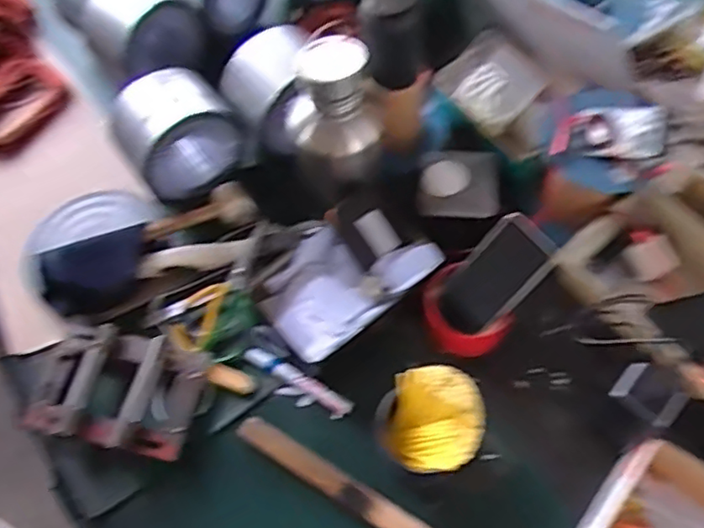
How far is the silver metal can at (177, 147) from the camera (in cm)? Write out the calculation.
Edges: (126, 85), (207, 197)
True size: about 18.8 cm
Size in pixels = sqrt((207 - 126)^2 + (197 - 85)^2) = 138 px
Focal length: about 630 px
Depth = focal length * true size / size in pixels = 630 * 18.8 / 138 = 85.8 cm
